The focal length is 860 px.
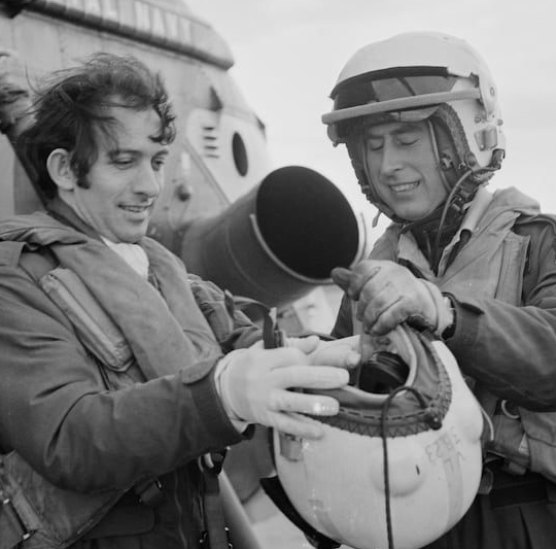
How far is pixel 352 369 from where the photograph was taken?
5.05 feet

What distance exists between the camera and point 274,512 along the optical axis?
171 inches

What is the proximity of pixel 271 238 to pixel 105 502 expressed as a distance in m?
1.78

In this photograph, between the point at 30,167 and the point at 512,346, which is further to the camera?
the point at 30,167

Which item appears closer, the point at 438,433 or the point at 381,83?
the point at 438,433

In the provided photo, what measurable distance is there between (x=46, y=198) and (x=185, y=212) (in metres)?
1.87

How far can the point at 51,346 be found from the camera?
1.54 m

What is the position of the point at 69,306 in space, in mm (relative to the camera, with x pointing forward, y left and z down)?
(1611, 394, 60)

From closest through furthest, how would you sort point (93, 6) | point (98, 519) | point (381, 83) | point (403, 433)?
point (403, 433)
point (98, 519)
point (381, 83)
point (93, 6)

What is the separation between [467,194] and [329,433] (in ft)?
2.57

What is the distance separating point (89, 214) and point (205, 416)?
23.4 inches

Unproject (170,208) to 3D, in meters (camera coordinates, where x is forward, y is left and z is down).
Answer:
(3.70, 0.47, -0.29)

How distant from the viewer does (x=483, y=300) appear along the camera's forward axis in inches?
63.8

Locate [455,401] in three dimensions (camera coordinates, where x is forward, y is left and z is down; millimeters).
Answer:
(1436, -292, 208)

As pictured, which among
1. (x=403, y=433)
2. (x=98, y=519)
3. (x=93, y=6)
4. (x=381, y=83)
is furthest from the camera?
(x=93, y=6)

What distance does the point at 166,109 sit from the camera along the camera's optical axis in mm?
1864

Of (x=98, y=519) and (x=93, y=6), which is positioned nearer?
(x=98, y=519)

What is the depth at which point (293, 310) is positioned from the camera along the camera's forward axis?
4258mm

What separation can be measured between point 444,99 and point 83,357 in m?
0.93

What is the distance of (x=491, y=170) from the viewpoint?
1935mm

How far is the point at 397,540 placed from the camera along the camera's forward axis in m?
1.41

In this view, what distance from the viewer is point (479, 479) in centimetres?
148

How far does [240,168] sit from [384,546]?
3062 millimetres
